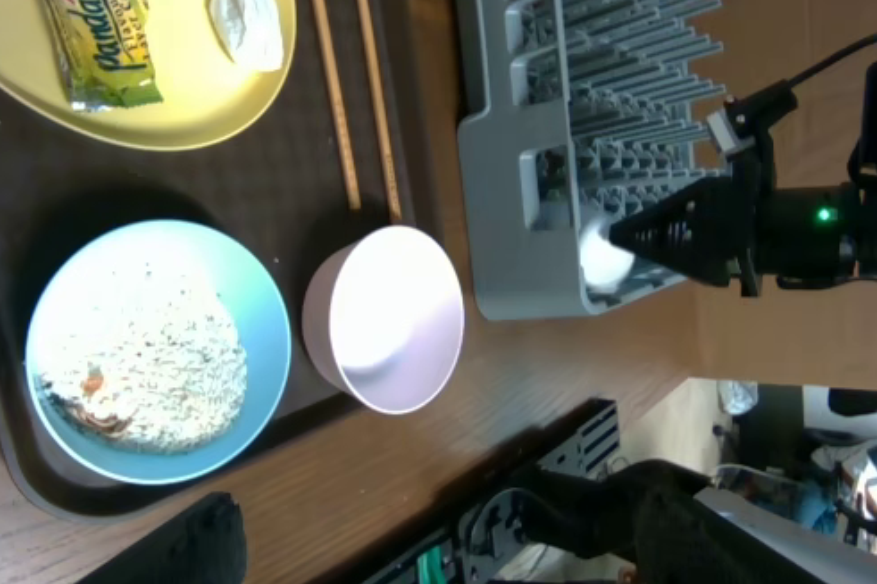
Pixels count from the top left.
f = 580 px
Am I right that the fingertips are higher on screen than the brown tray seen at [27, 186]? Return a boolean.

False.

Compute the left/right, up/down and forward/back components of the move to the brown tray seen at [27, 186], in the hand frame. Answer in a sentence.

Travel 18.2 cm to the left, 1.0 cm up and 18.5 cm forward.

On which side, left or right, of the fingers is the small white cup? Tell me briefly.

Left, that's it.

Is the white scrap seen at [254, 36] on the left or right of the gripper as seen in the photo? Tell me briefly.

Left, as far as I can tell.

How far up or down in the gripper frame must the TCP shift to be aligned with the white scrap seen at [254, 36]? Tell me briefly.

Go 6.9 cm up.

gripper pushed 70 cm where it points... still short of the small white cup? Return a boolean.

False

